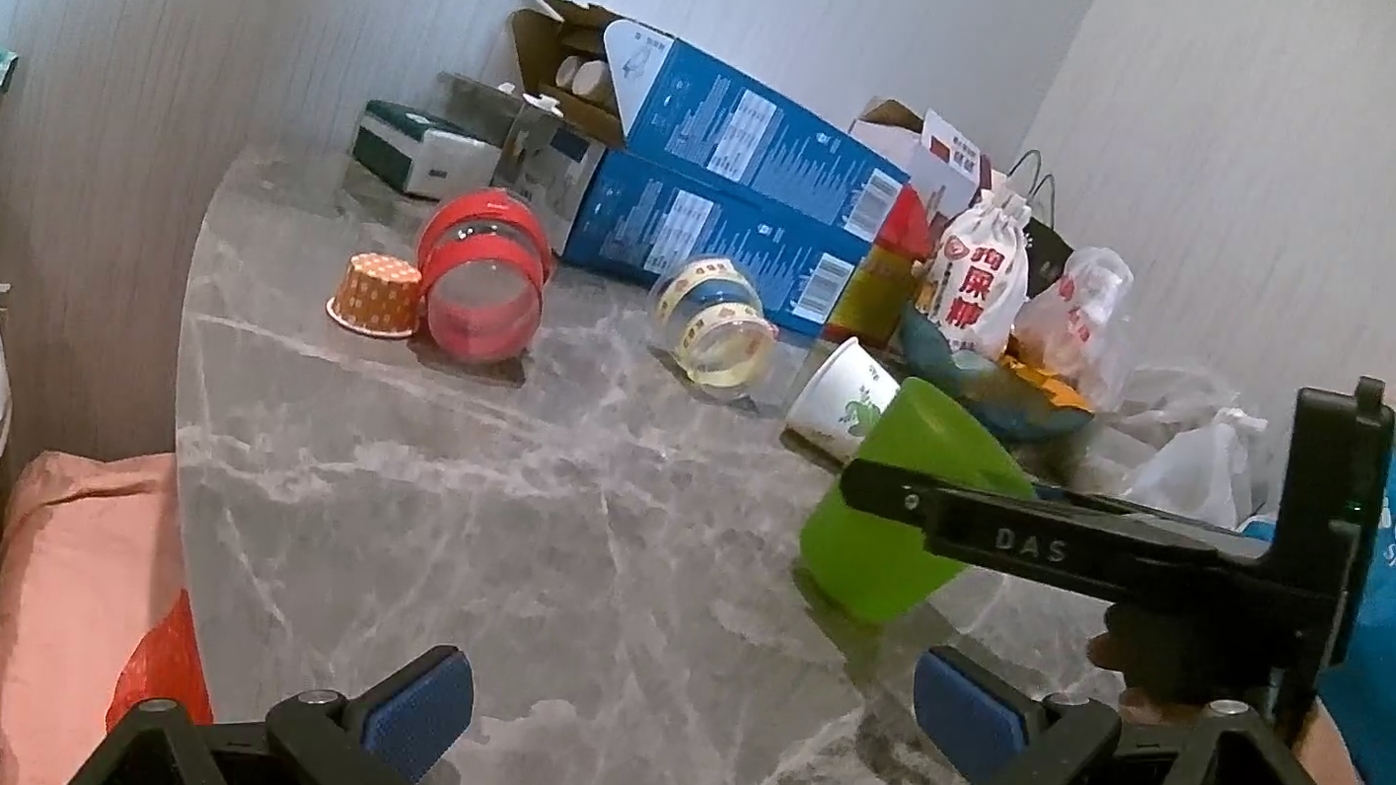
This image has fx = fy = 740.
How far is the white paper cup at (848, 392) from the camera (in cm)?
44.4
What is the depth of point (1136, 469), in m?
0.66
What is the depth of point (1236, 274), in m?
0.85
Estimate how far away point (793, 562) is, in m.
0.31
